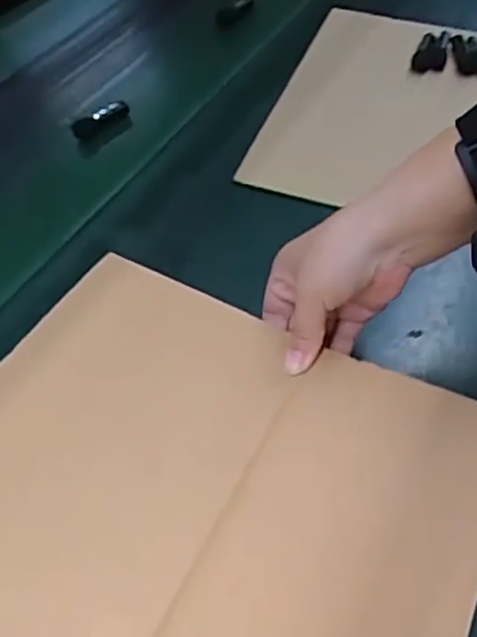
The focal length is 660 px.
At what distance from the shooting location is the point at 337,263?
39.6 centimetres

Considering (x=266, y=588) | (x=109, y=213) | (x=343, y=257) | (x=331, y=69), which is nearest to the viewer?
(x=266, y=588)

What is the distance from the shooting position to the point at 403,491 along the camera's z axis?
14.56 inches

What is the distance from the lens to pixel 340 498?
366mm

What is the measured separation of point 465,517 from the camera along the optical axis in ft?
1.176

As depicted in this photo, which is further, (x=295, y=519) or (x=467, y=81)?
(x=467, y=81)

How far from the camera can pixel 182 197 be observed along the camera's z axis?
1.968 ft

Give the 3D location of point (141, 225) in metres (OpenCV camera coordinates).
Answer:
(-0.084, -0.080, 0.573)

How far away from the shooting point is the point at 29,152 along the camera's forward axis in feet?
2.400

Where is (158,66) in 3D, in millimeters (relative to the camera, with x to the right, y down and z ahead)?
(-126, -398, 1033)

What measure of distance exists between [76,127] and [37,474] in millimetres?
392

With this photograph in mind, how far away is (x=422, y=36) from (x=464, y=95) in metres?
0.082

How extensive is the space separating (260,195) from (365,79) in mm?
197

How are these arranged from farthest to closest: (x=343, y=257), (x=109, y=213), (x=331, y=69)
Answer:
1. (x=331, y=69)
2. (x=109, y=213)
3. (x=343, y=257)

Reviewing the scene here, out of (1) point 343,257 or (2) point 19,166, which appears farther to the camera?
(2) point 19,166

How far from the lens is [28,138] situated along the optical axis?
0.731 m

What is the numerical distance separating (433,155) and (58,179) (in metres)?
0.493

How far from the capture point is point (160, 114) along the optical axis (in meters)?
1.174

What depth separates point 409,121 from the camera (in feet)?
2.178

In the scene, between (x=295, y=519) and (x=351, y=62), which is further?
(x=351, y=62)

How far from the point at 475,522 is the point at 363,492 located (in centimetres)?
6.0

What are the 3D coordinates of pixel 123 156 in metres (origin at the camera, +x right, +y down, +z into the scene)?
(-0.125, -0.178, 0.722)

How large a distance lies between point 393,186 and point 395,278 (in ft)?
0.190
